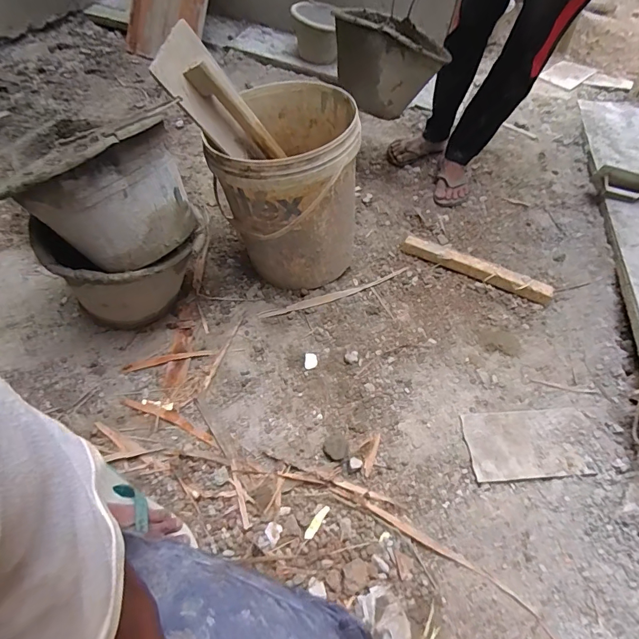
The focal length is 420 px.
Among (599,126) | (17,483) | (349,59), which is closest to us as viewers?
(17,483)

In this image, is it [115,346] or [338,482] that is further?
[115,346]

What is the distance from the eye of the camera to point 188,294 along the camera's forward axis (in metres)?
0.996

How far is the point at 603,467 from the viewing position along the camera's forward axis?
2.669 feet

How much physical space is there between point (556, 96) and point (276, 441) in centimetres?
217.2

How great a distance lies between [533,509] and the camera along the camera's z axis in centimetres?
76.2

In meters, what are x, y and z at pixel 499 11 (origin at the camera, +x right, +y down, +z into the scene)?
(0.531, -0.906, 1.228)

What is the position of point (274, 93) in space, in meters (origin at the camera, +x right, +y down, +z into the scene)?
(-0.103, -0.515, 0.950)

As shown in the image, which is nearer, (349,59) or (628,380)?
(628,380)

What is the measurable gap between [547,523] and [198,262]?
946 millimetres

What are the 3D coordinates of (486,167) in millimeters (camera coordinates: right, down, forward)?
(623, -569, 1557)

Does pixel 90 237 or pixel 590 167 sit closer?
pixel 90 237

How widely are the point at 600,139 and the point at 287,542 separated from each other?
6.141 ft

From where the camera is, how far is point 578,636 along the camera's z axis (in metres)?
0.626

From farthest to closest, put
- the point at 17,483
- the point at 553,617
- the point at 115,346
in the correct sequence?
the point at 115,346, the point at 553,617, the point at 17,483

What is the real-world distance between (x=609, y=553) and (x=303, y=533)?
52.9 cm

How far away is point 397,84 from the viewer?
1.224m

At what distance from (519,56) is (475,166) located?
421mm

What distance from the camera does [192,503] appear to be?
711 mm

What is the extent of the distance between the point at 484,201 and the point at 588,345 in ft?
2.013

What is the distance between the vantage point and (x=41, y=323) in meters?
0.894

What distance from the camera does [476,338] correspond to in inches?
40.72

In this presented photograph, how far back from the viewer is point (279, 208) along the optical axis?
32.95 inches
